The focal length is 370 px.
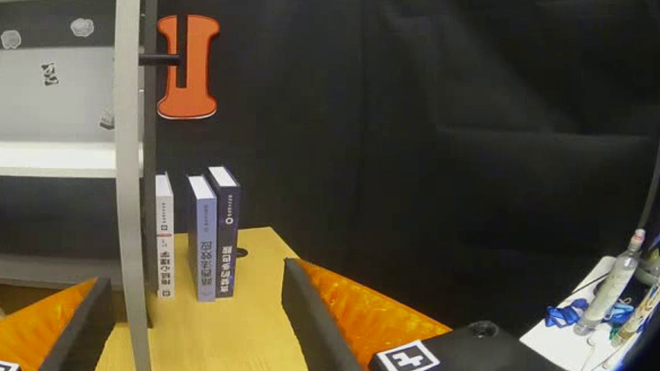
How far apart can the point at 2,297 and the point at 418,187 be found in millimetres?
1074

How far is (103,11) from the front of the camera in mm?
535

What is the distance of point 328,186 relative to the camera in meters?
1.117

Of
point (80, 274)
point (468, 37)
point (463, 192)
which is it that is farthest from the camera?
point (463, 192)

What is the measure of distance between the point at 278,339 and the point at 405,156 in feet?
2.212

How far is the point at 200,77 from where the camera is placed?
2.703ft

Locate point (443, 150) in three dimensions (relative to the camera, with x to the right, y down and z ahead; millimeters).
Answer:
(329, -94, 990)

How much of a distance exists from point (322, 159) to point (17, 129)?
819mm

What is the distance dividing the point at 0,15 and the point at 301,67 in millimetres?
785

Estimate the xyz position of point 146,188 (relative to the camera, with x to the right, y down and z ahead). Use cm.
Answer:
(-23.9, 1.0, 43.1)

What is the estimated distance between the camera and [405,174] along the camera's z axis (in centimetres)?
107.0

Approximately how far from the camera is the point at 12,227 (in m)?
0.516

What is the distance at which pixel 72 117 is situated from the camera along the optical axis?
580mm

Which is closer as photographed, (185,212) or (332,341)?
(332,341)

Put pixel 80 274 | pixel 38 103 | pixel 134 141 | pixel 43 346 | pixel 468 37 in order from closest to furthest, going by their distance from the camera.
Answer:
pixel 43 346
pixel 134 141
pixel 80 274
pixel 38 103
pixel 468 37

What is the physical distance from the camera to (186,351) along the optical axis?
0.529 m

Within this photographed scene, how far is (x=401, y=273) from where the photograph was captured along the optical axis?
1130mm

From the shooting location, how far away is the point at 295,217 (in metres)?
1.099

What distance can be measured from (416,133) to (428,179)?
0.492ft

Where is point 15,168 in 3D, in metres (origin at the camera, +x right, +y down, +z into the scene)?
(-0.387, -0.007, 0.325)

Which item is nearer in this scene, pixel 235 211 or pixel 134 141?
pixel 134 141

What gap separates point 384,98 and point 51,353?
1065 mm

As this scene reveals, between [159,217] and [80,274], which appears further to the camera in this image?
[159,217]
